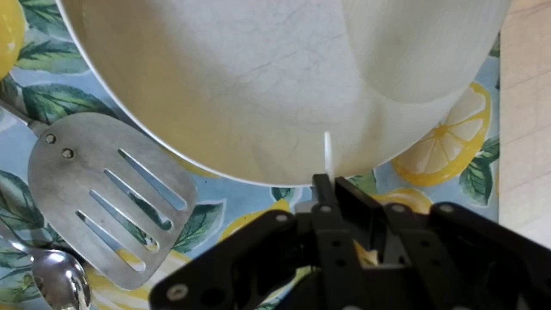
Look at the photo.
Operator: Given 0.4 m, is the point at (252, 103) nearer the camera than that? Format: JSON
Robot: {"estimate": true}
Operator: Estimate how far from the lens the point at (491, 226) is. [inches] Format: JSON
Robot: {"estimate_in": 4.5}
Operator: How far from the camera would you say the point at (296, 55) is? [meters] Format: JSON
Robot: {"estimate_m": 0.178}
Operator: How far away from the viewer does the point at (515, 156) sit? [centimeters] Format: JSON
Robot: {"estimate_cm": 25.1}
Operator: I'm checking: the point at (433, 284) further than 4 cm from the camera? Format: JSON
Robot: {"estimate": true}
